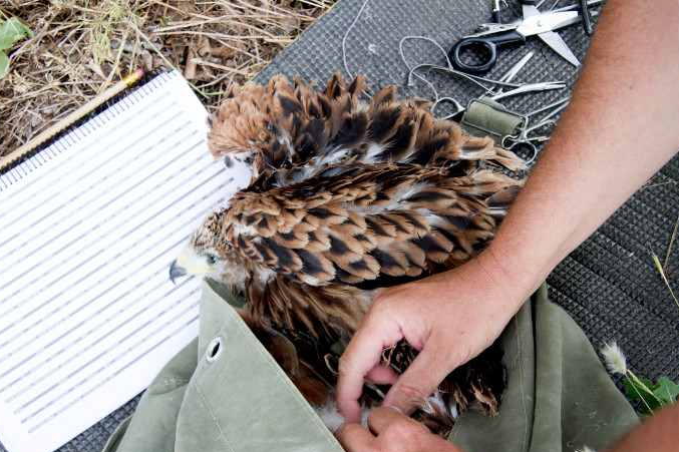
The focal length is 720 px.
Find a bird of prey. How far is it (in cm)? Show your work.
Position in the image: (347, 221)
Opposite edges: (248, 83), (485, 411)
Size in the image = √((485 − 248)² + (411 − 83)²) = 405 px
True size ≈ 30.4 cm
Depth = focal length × true size ÷ size in the image = 720 × 30.4 ÷ 405 = 54.0 cm
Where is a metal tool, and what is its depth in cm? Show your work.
Position in the image: (500, 89)
Opposite edges: (431, 109), (563, 82)
Size in the image = √((563 − 431)² + (109 − 82)²) = 135 px
True size ≈ 12.6 cm
Depth = focal length × true size ÷ size in the image = 720 × 12.6 ÷ 135 = 67.2 cm
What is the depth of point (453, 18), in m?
0.709
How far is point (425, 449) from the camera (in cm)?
43.9
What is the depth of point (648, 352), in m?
0.630
